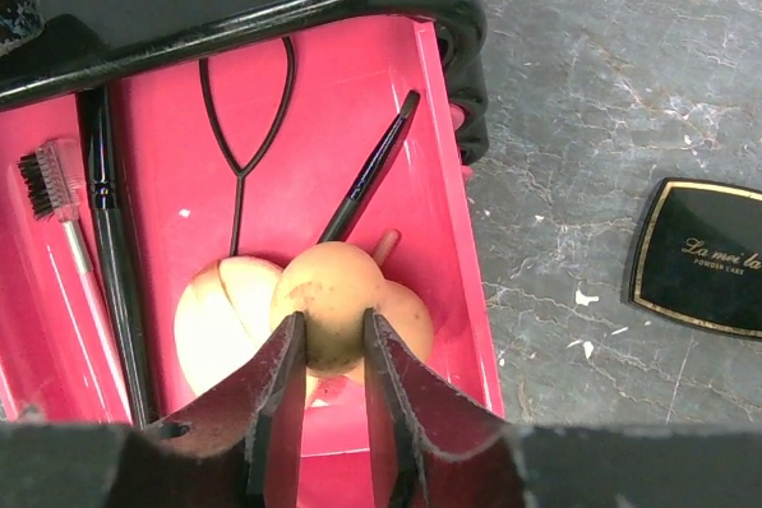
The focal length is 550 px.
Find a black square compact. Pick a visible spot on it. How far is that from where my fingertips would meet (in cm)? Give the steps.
Where the fingertips would meet: at (334, 325), depth ≈ 15.0 cm
Black square compact: at (724, 241), depth ≈ 24.4 cm
Forward = object depth − fingertip depth = 24.4 − 15.0 = 9.4 cm
Right of the fingertips ≈ 17.3 cm
Down from the fingertips ≈ -2.6 cm
Straight-line distance = √(forward² + right² + down²) = √(9.4² + 17.3² + (-2.6)²) = 19.9 cm
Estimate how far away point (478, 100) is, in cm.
19.8
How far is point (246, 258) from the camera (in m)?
0.19
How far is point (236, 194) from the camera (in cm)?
19.2
